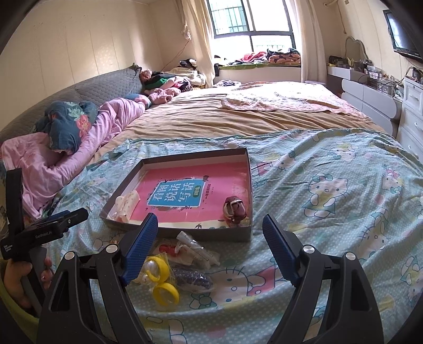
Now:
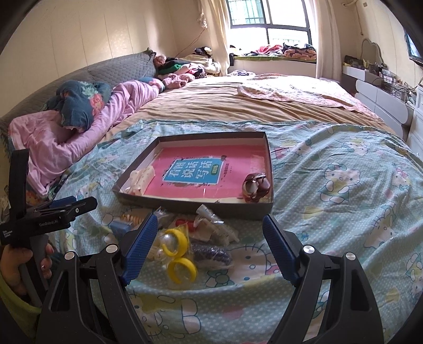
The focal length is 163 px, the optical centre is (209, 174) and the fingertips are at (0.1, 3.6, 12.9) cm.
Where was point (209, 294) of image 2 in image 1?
[192, 316]
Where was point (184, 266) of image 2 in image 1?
[167, 291]
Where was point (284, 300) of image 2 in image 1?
[267, 319]
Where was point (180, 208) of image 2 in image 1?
[163, 232]
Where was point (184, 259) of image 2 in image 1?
[166, 284]
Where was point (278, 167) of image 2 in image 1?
[260, 184]
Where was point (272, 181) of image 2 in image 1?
[252, 201]
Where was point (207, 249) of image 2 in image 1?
[188, 274]
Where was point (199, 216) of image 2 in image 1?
[180, 242]
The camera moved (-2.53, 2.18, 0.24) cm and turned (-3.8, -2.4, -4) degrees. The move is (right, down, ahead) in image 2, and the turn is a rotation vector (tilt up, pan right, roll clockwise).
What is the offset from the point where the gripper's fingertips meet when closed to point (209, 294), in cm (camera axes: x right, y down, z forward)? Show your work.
Same point in image 1: (192, 316)
Lens distortion: too large to triangulate
Estimated depth ≈ 14.6 cm
Right of the camera ≈ -0.1 cm
Down from the camera ≈ 13.5 cm
From the fingertips = (right, down, depth) - fingertips = (-0.1, 13.5, 14.6) - (0.1, 3.6, 12.9) = (-0.2, 9.9, 1.7) cm
Between the fingers? no
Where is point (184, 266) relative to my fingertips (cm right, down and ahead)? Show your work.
Same point in image 1: (167, 291)
Lens distortion: too large to triangulate
Estimated depth ≈ 16.6 cm
Right of the camera ≈ -3.0 cm
Down from the camera ≈ 10.8 cm
From the fingertips = (right, down, depth) - fingertips = (-3.0, 10.8, 16.6) - (0.1, 3.6, 12.9) = (-3.1, 7.2, 3.7) cm
Between the fingers? no
